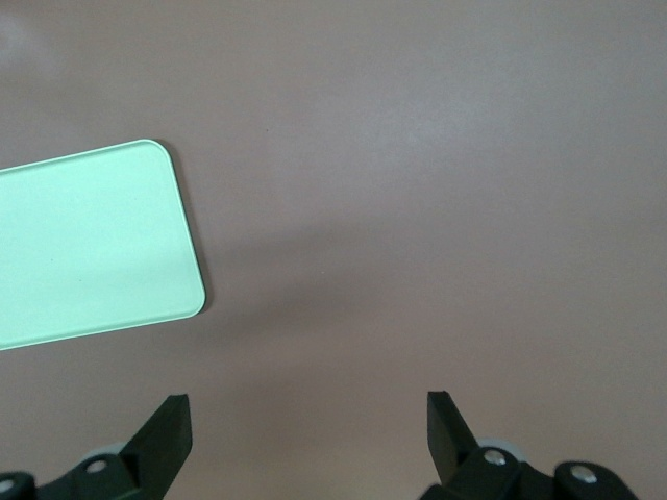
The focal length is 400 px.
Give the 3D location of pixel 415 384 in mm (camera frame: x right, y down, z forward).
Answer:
(121, 203, 613)

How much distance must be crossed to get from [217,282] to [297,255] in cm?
12.9

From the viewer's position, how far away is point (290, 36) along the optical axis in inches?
20.98

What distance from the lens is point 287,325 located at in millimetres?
607

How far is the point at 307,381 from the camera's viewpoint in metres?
0.622

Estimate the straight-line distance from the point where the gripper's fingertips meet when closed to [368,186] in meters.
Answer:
0.431

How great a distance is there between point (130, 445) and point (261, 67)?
52.6cm

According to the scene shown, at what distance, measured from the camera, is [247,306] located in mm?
606

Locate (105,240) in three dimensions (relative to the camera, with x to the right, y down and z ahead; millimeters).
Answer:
(-343, -17, 597)

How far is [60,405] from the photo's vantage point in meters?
0.655

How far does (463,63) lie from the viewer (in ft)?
1.728

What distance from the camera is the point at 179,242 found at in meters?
0.591

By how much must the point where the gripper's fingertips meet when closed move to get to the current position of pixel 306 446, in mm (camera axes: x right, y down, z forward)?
(-36, 252, 479)

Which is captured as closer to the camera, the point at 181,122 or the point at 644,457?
the point at 181,122

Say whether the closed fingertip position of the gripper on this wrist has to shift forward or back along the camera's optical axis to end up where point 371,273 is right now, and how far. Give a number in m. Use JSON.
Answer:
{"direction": "forward", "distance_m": 0.422}

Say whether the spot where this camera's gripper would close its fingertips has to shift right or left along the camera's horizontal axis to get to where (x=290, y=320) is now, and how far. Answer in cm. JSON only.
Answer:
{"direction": "left", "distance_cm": 5.8}

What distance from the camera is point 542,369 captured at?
597mm

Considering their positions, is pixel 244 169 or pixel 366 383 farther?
pixel 366 383

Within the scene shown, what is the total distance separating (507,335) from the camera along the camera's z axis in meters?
0.591

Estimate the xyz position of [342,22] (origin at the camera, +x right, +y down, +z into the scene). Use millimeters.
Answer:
(8, -301, 526)

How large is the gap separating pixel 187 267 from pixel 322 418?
1.028ft

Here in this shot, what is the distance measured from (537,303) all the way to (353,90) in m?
0.398

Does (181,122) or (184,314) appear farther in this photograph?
(184,314)

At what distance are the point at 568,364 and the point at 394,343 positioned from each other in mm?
260

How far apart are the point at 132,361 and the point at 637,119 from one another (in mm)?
806
